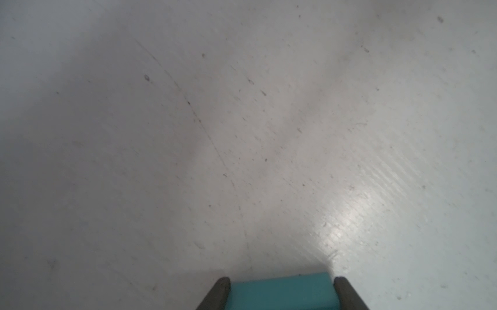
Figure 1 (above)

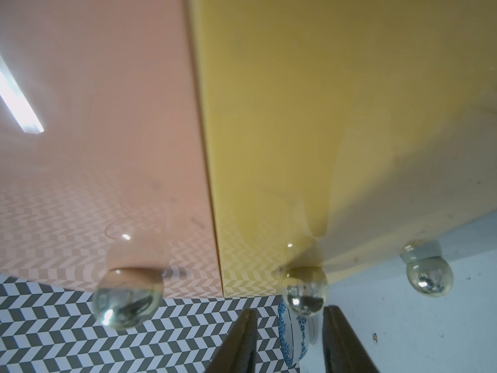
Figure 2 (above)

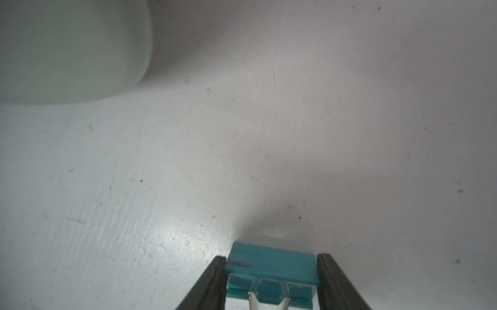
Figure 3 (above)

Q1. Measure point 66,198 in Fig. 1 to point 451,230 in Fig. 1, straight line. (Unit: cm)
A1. 18.7

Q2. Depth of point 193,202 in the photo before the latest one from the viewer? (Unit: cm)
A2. 5.2

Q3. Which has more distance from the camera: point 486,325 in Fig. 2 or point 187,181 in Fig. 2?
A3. point 486,325 in Fig. 2

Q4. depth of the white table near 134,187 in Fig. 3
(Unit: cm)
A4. 10.6

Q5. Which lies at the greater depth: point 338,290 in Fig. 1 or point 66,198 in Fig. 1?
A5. point 66,198 in Fig. 1

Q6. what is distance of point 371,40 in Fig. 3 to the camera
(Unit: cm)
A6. 10.1

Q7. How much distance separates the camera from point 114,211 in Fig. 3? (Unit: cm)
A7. 10.7

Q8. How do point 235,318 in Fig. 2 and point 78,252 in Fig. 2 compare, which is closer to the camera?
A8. point 78,252 in Fig. 2

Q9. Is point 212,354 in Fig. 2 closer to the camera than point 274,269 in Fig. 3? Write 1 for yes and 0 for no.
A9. 0

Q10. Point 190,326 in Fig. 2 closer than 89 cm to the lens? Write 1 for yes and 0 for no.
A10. 1

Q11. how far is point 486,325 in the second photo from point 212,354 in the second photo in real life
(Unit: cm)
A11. 55.0

